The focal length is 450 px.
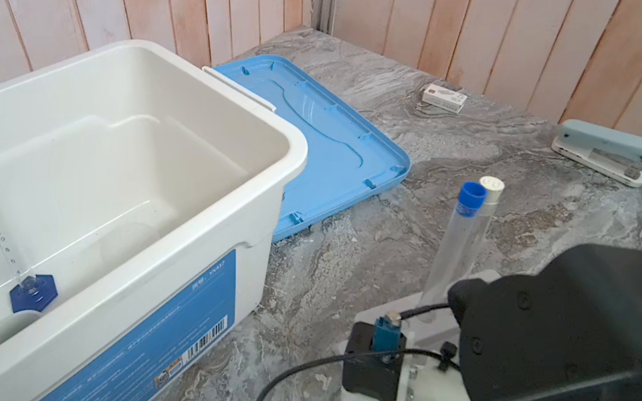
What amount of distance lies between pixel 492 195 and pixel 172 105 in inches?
11.00

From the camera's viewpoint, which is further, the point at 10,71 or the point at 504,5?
the point at 504,5

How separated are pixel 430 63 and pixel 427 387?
0.684 metres

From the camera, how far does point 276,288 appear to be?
0.440 meters

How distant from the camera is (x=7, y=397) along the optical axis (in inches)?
7.99

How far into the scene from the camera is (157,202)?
0.488 meters

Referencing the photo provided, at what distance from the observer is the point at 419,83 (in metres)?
0.753

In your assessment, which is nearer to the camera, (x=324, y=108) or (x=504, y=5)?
(x=324, y=108)

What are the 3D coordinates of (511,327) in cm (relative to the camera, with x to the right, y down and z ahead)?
(7.0, 4.4, 18.5)

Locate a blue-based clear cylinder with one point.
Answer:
(33,292)

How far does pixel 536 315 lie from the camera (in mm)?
178

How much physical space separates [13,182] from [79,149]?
0.207 feet

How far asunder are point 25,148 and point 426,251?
40.4 cm

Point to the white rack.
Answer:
(412,327)

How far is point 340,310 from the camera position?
1.419ft

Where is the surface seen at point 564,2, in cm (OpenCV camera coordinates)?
(33.7, -26.5, 69.2)

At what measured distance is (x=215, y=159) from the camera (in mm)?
394

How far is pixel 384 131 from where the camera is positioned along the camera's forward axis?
647 mm

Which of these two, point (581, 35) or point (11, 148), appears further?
point (581, 35)
